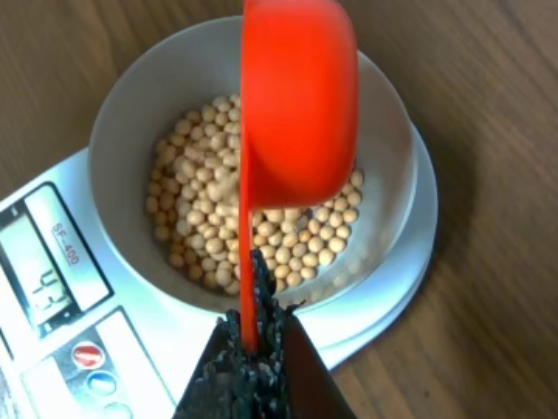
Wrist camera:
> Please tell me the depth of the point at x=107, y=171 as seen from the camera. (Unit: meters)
0.187m
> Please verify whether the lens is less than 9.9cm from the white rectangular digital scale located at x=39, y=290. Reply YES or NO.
NO
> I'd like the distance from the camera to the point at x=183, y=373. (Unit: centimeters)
21.7cm
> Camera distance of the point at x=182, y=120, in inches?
8.8in
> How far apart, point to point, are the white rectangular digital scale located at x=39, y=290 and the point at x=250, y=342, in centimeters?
17.9cm
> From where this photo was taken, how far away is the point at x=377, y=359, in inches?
9.6in
